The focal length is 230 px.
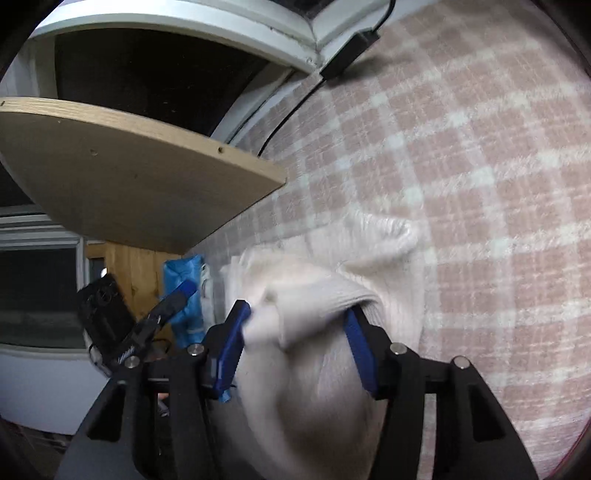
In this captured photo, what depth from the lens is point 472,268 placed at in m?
0.092

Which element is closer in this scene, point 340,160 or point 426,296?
point 426,296

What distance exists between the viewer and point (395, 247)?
12.1 cm

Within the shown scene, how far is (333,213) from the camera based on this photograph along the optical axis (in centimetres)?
16.8

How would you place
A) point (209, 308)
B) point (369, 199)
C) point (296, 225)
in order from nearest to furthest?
1. point (369, 199)
2. point (296, 225)
3. point (209, 308)

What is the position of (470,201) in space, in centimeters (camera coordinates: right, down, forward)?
(9.3, -2.5, 9.2)

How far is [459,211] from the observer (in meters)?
0.097

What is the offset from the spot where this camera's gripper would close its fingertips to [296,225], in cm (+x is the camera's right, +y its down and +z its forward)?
(0.1, -5.6, 7.1)

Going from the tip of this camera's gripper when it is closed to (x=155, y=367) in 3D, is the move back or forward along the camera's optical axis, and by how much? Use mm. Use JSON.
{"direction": "back", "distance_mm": 61}

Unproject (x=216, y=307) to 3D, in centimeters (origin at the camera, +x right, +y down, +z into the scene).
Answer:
(-13.1, 10.0, 36.0)

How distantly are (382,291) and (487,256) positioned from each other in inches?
2.56

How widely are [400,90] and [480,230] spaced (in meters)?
0.105

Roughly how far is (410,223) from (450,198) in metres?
0.029

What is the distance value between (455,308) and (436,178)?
73mm

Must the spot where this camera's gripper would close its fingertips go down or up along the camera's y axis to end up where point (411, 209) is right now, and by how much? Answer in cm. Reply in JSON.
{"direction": "up", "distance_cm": 5.9}

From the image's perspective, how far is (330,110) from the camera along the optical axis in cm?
16.5

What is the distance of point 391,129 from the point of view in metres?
0.126

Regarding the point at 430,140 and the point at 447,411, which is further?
the point at 430,140

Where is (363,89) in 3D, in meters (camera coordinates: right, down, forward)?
(0.053, -0.122, 0.138)

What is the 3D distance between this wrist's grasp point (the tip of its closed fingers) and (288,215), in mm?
103

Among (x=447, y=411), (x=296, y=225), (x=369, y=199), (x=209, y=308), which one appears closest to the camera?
(x=447, y=411)

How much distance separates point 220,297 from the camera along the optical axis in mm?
344

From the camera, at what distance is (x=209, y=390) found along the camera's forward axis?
63 mm

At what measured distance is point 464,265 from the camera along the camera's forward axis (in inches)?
3.77

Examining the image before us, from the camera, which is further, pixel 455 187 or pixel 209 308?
pixel 209 308

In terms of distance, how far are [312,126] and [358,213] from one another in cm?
9.5

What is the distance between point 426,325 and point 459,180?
84 millimetres
